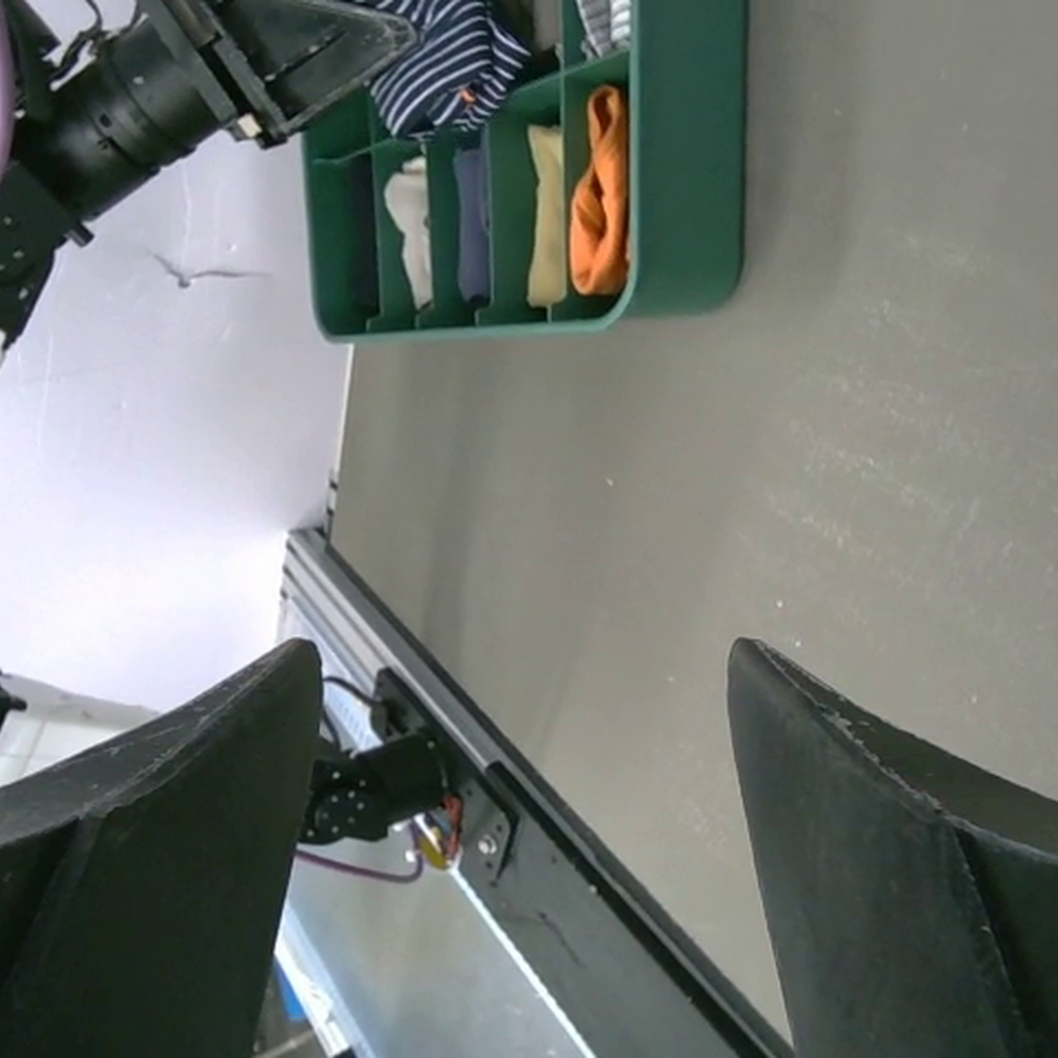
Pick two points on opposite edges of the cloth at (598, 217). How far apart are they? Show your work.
Physical size ≈ 9.5 cm
Opposite edges: (597, 294), (602, 87)
Apparent size = √((602 - 597)² + (294 - 87)²) = 207 px
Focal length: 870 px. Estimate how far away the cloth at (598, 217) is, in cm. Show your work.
Depth = focal length · physical size / apparent size = 870 · 9.5 / 207 = 39.9 cm
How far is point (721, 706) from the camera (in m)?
0.472
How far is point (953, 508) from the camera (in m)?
0.357
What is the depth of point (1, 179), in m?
0.401
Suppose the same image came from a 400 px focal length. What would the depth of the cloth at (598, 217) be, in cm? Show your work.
Depth = focal length · physical size / apparent size = 400 · 9.5 / 207 = 18.4 cm
